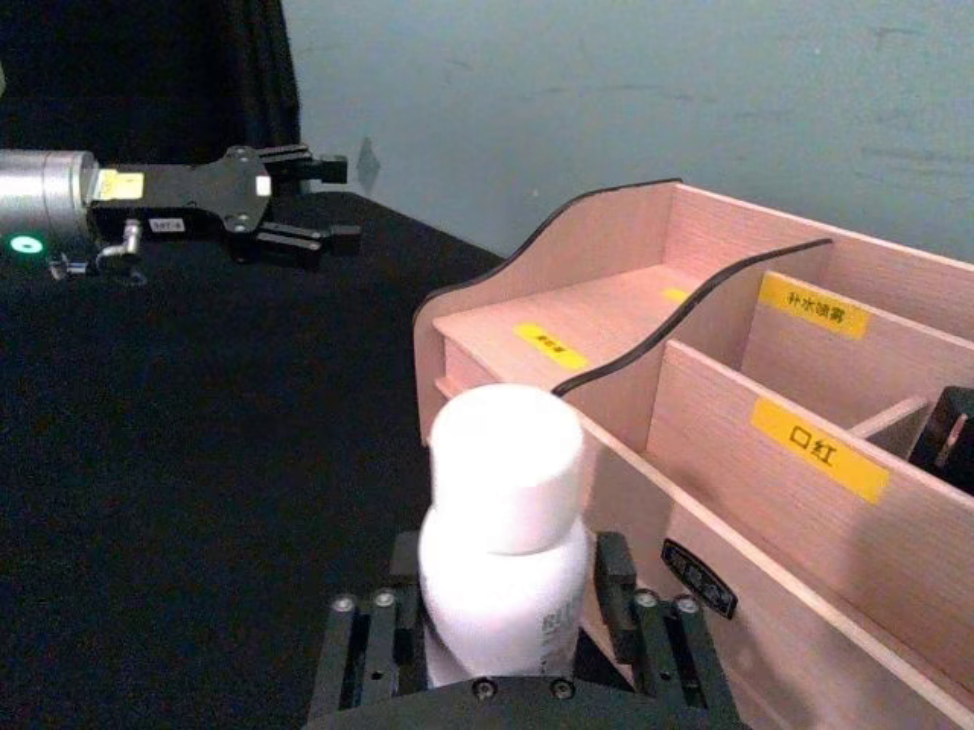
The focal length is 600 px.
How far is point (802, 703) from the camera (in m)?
0.169
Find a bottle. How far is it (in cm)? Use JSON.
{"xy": [502, 539], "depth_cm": 12.5}
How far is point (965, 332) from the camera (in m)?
0.257
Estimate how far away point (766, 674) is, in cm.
17.9
